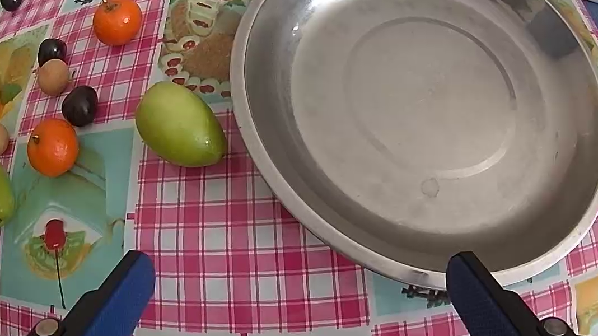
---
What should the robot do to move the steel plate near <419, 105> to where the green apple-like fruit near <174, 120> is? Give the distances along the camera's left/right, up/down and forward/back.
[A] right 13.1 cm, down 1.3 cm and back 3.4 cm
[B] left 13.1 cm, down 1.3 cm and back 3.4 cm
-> [B]
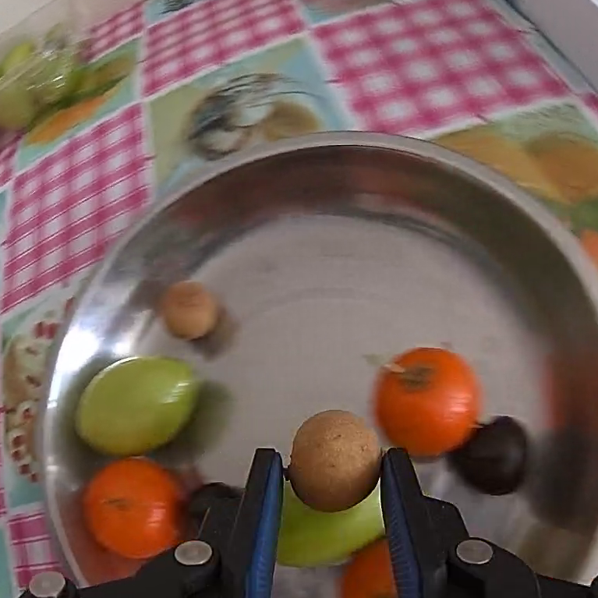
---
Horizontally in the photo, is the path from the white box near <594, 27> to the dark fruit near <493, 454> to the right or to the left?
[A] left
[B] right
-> [A]
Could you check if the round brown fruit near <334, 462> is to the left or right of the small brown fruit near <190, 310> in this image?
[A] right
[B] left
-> [A]
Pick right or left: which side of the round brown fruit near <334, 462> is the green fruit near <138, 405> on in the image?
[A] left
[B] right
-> [A]
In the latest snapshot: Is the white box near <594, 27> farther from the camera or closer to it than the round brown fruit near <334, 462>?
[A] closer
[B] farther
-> [B]
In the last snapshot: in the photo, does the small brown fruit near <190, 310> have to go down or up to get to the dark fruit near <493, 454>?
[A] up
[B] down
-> [B]
